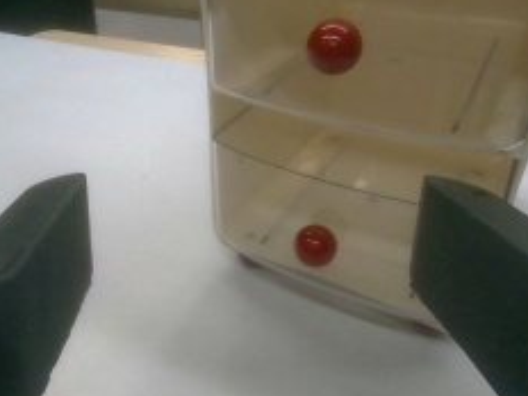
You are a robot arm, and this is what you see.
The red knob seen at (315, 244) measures 1.6 centimetres across.
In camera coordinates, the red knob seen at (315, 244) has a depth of 19.5 centimetres.
